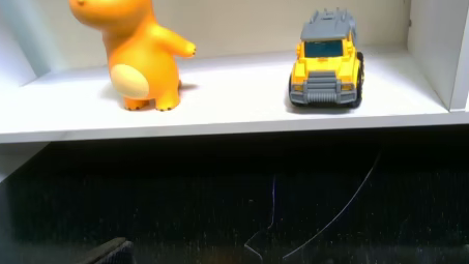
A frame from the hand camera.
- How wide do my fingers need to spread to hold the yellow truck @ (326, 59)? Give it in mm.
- 64 mm
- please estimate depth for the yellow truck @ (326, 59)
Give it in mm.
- 293 mm
